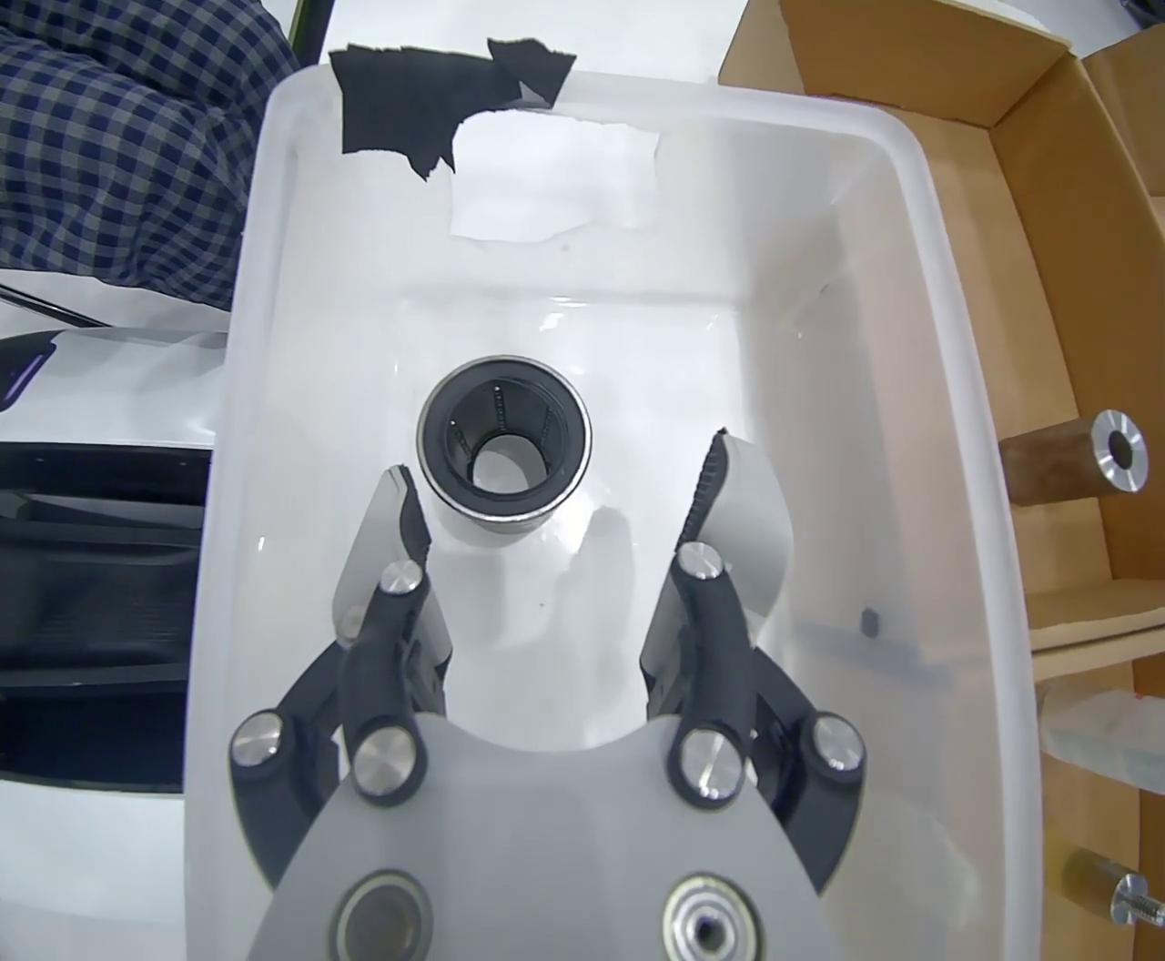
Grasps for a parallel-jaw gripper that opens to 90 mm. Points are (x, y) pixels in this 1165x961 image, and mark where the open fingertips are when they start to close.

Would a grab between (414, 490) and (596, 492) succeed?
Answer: Yes

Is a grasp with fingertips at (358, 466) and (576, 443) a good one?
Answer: No

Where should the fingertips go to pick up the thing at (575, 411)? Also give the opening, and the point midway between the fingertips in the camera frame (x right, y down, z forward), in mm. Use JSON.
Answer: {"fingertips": [[402, 471], [607, 439]], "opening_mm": 73, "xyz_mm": [-21, -3, 156]}

